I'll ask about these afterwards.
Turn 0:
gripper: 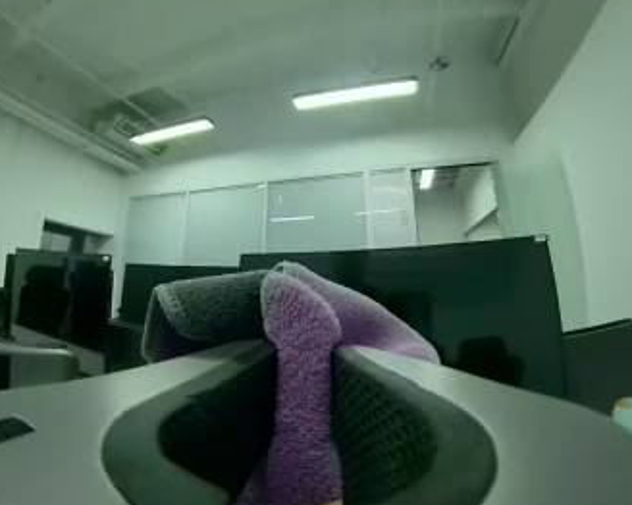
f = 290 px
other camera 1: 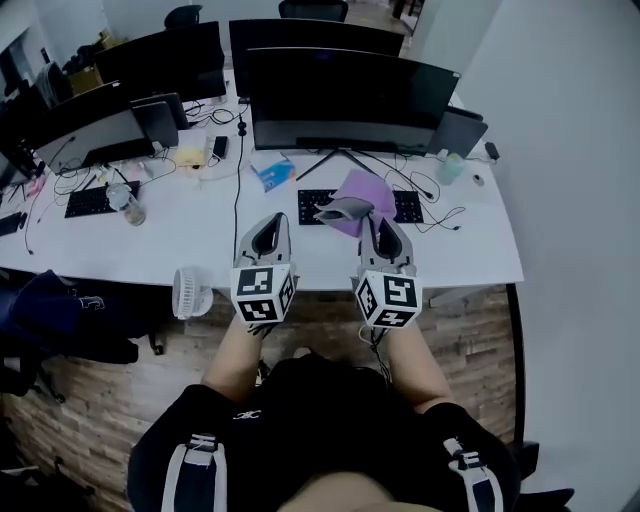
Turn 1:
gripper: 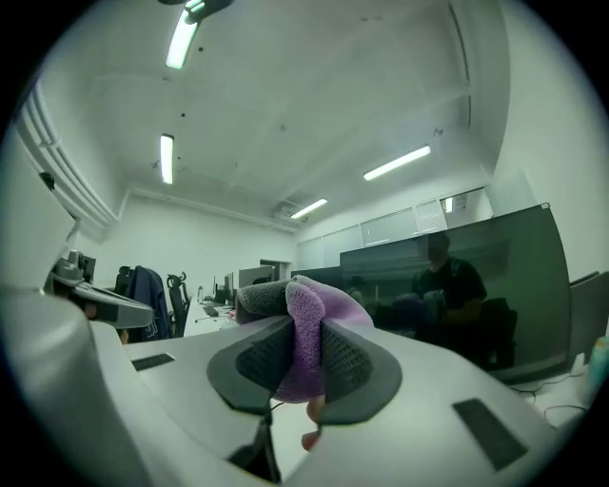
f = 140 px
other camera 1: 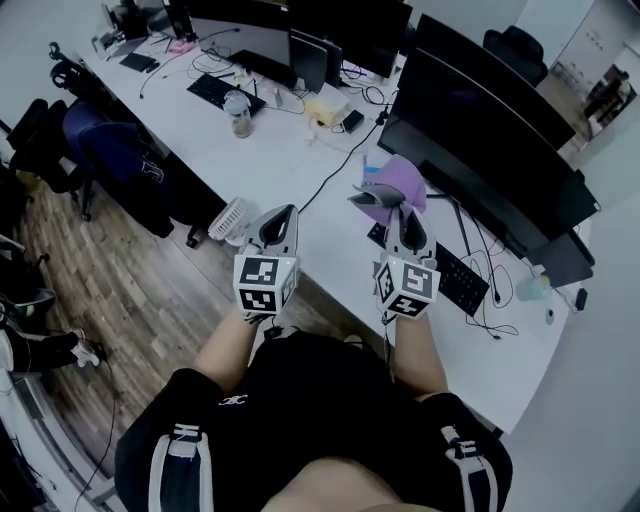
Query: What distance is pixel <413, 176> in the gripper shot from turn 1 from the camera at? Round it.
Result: Around 8 ft.
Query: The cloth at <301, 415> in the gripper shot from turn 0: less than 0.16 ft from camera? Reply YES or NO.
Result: NO
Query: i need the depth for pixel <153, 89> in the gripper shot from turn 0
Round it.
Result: Approximately 11 ft.
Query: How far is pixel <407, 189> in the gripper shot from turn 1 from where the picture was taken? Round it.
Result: Maybe 9 ft.
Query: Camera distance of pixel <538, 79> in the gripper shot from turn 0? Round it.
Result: Looks like 7 ft.
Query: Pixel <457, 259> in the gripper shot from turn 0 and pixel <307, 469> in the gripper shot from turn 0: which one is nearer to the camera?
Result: Pixel <307, 469> in the gripper shot from turn 0.
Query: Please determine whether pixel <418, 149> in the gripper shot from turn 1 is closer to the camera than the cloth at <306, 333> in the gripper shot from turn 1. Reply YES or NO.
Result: NO
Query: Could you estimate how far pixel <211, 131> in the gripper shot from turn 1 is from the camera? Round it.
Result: Pixel <211, 131> in the gripper shot from turn 1 sits about 7 ft away.
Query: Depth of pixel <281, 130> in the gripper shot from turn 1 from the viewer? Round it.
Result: About 8 ft.
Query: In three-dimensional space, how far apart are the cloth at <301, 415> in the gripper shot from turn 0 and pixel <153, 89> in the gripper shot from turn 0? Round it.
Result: About 15 ft apart.
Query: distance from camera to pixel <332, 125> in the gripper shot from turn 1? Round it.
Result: 7 ft from the camera.
